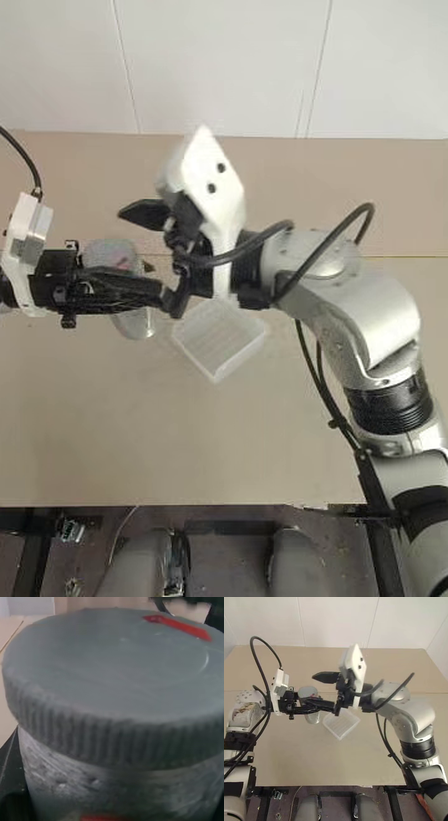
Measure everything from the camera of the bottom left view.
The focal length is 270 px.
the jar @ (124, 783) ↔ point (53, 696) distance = 2.3 cm
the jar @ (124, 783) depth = 5.6 cm
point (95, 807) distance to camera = 5.6 cm
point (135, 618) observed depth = 6.9 cm
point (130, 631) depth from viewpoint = 6.4 cm
